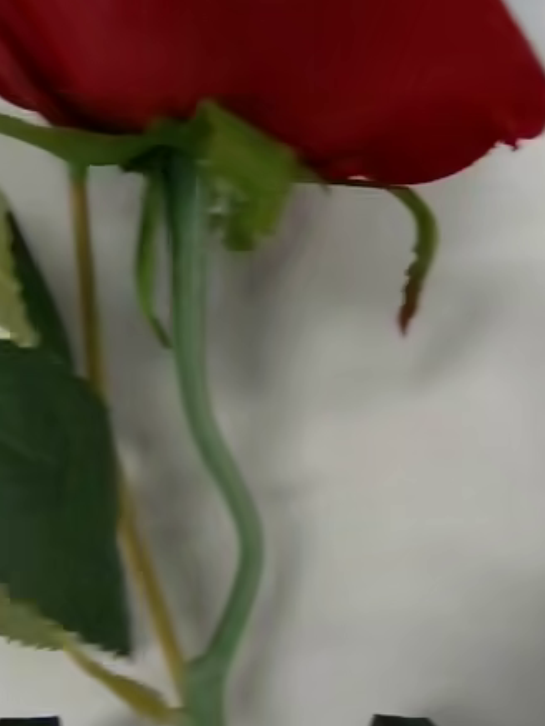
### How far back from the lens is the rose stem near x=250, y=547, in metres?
0.119

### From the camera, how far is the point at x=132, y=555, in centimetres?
12.0

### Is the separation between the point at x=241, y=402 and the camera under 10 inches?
yes

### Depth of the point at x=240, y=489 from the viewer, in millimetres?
121

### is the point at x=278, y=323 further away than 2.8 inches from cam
yes

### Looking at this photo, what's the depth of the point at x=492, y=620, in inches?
4.7

